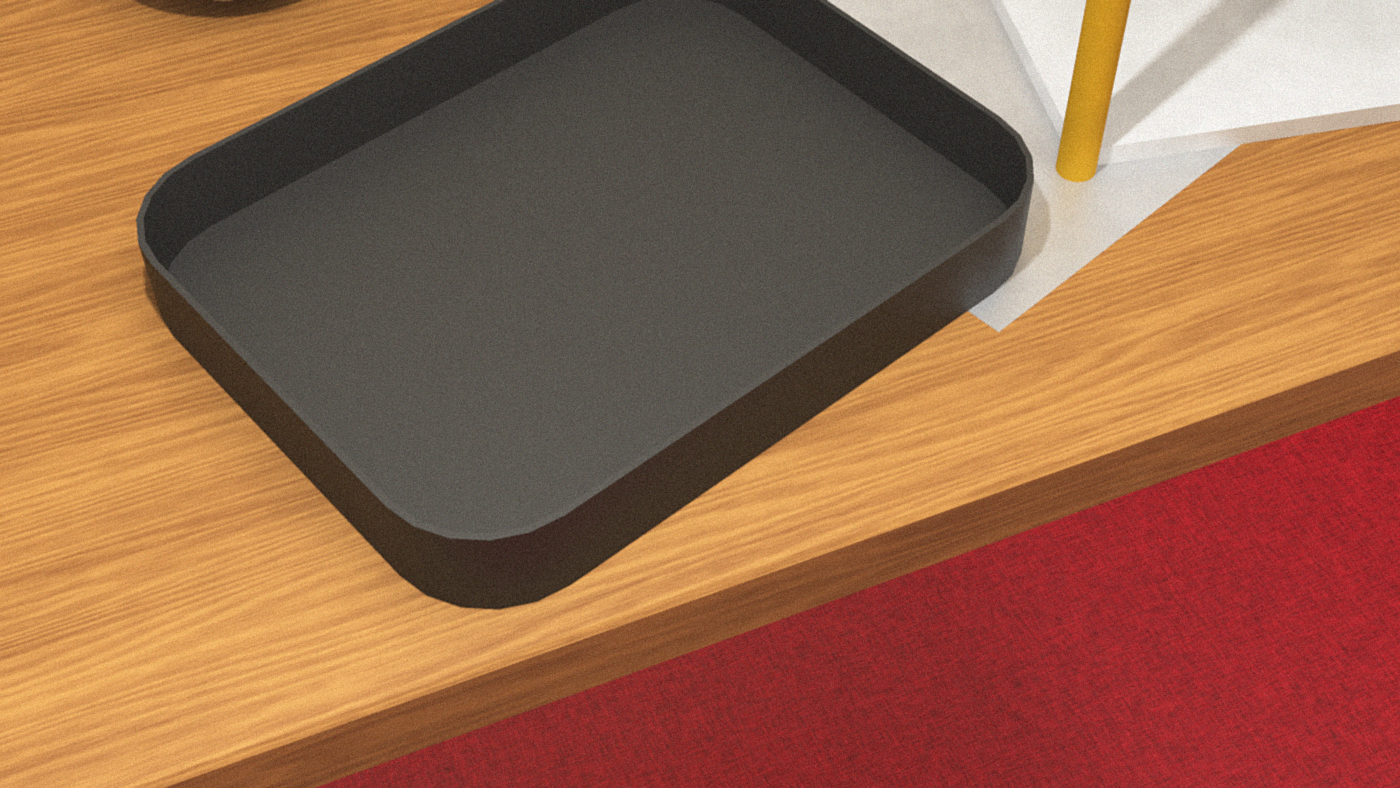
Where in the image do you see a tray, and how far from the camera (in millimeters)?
[578, 266], 621 millimeters

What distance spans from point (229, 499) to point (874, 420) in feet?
0.635

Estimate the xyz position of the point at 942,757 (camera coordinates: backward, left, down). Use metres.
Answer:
(-1.559, -0.197, 0.295)

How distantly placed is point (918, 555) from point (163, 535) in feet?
0.726

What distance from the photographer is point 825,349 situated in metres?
0.563

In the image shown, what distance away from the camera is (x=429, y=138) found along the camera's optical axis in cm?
66.2

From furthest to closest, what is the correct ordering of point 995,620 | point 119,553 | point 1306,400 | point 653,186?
point 995,620, point 653,186, point 1306,400, point 119,553

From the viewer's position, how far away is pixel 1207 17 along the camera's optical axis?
0.698 meters

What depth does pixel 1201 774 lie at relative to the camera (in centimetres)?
154.8

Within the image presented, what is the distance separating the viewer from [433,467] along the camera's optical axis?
1.858 ft

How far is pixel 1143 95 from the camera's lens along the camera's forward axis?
0.669 m

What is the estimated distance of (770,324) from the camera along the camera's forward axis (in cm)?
60.4

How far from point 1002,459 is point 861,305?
2.83 inches

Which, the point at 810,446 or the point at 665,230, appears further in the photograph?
the point at 665,230

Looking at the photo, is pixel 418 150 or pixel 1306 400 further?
pixel 418 150

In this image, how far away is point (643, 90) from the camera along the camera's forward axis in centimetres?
67.9

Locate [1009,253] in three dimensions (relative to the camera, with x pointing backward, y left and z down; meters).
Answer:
(-0.611, -0.099, -0.045)
